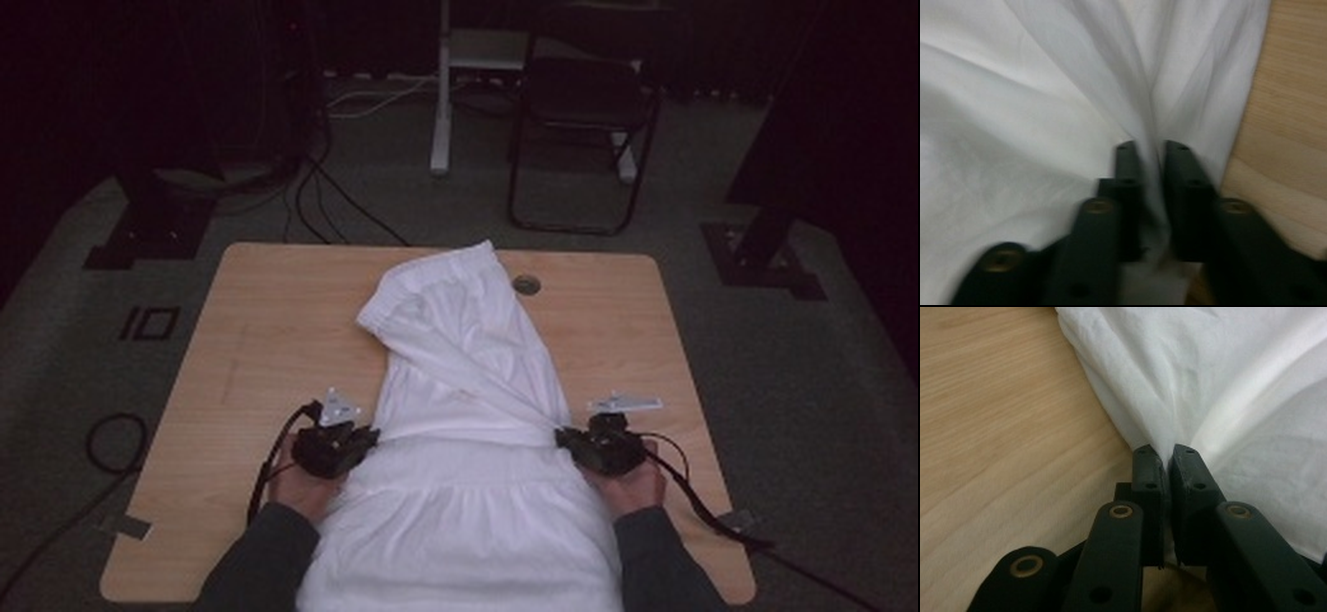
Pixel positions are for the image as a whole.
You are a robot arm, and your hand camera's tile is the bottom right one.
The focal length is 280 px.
As for the point at (1077, 527) and the point at (1326, 347), the farther away is the point at (1326, 347).
The estimated depth of the point at (1051, 452) from the camera is 12.3 cm.
In camera coordinates, the white cloth located at (1261, 403) has a depth of 13.6 cm.
Seen from the camera, the point at (985, 550) lies at a depth of 10.3 cm.
Seen from the camera, the point at (1110, 454) lies at a depth of 12.5 cm.
